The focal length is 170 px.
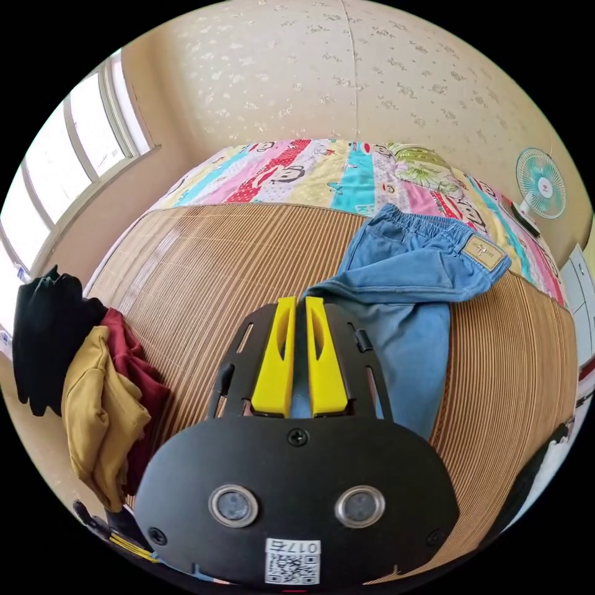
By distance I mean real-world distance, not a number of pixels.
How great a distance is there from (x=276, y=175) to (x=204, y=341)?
60.1cm

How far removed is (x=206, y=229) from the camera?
0.43 meters

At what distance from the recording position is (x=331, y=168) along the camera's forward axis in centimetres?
52.8

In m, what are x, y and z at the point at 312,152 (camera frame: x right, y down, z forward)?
(0.077, -0.713, 0.641)

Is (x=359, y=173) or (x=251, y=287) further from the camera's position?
(x=359, y=173)

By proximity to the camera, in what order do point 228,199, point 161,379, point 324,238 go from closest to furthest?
point 161,379 → point 324,238 → point 228,199

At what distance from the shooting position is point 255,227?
395 millimetres

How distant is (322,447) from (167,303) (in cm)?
40.8

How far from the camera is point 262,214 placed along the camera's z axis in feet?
1.37

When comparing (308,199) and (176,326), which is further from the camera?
(308,199)

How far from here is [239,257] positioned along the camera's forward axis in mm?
354

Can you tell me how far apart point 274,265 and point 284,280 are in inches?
1.70

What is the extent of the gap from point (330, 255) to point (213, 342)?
0.880 ft

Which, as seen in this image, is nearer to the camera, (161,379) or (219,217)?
(161,379)

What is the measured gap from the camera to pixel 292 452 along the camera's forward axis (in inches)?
1.57

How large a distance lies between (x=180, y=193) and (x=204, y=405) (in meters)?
0.89

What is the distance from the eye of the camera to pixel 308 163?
56.7 centimetres

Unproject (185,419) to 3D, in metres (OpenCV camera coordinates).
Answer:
(-0.182, 0.192, 0.211)

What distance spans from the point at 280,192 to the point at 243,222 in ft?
0.54

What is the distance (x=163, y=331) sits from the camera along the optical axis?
11.42 inches

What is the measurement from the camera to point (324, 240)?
1.142 ft

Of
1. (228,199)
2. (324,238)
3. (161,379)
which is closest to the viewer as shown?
(161,379)

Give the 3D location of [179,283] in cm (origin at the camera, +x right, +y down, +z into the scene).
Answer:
(-26.8, -4.3, 34.3)
